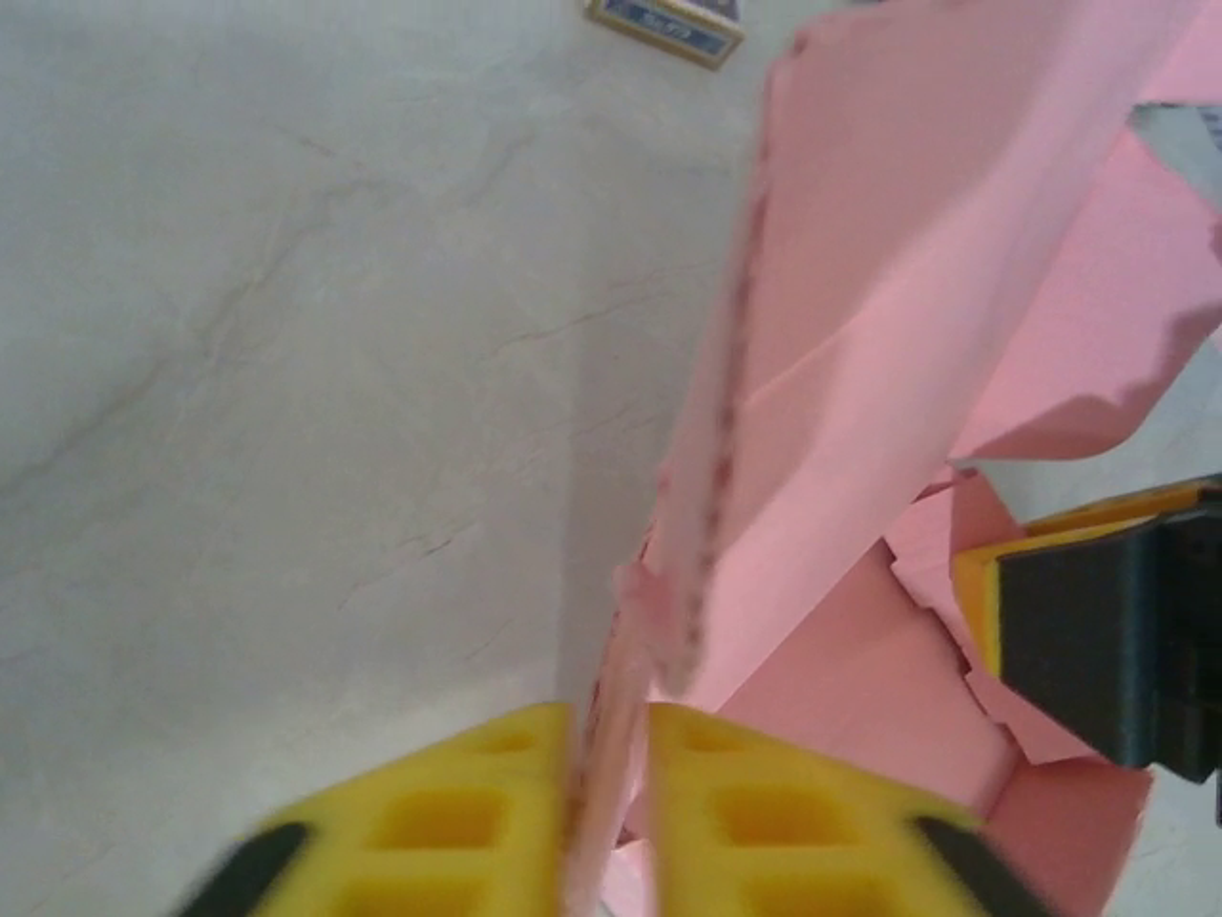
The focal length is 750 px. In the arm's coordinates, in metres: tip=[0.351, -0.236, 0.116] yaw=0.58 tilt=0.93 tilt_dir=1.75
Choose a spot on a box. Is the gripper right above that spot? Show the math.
Box: at (697, 29)
Going straight down, the gripper lands at: (415, 752)
Offset right in the picture ≈ 0.077 m
Offset up in the picture ≈ 0.245 m
Picture right, in the arm's axes = (cos(yaw), sin(yaw)) = (cos(0.58), sin(0.58)) = (0.836, 0.548)
Picture up, in the arm's axes = (-sin(yaw), cos(yaw)) = (-0.548, 0.836)
Move = offset right × picture right + offset up × picture up = 0.077 × (0.836, 0.548) + 0.245 × (-0.548, 0.836) = (-0.070, 0.247) m
New position = tip + move = (0.351, -0.236) + (-0.070, 0.247) = (0.281, 0.011) m
Distance to move = √((-0.070)² + 0.247²) = 0.257 m
Lined up (within 0.02 m)? 0.257 ≥ 0.02, so no
